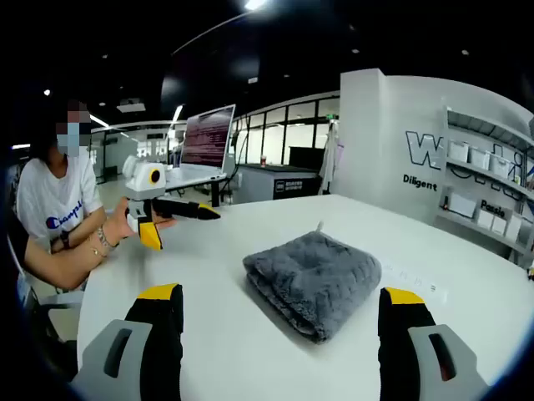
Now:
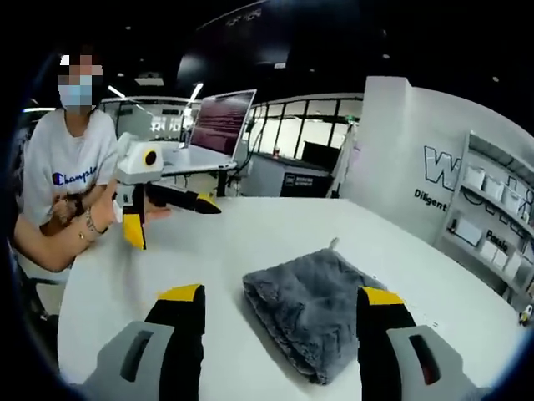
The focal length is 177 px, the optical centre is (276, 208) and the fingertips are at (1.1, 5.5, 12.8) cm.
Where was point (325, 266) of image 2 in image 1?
[314, 244]
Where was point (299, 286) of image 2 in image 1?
[291, 262]
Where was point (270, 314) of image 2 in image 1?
[269, 286]
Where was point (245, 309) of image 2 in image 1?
[248, 290]
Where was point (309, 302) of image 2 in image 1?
[301, 271]
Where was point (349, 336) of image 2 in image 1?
[338, 293]
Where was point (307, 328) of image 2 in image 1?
[300, 290]
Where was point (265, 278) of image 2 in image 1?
[260, 256]
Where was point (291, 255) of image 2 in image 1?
[284, 241]
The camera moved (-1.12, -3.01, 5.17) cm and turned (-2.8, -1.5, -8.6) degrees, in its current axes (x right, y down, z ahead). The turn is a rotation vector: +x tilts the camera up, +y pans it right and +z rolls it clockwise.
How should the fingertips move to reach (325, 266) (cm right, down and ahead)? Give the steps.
Match in image 1: (314, 244)
Lens distortion: too large to triangulate
Depth ≈ 26.0 cm
Right of the camera ≈ 7.7 cm
Down from the camera ≈ 9.0 cm
Offset = (right, down, depth) - fingertips = (7.7, 9.0, 26.0) - (1.1, 5.5, 12.8) = (6.6, 3.5, 13.2) cm
If I closed now, would that point be between the fingertips? no
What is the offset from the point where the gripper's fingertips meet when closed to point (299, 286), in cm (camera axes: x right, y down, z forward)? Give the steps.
Match in image 1: (291, 262)
Lens distortion: too large to triangulate
Depth ≈ 20.6 cm
Right of the camera ≈ 2.8 cm
Down from the camera ≈ 9.8 cm
Offset = (right, down, depth) - fingertips = (2.8, 9.8, 20.6) - (1.1, 5.5, 12.8) = (1.7, 4.3, 7.8) cm
If I closed now, would that point be between the fingertips? no
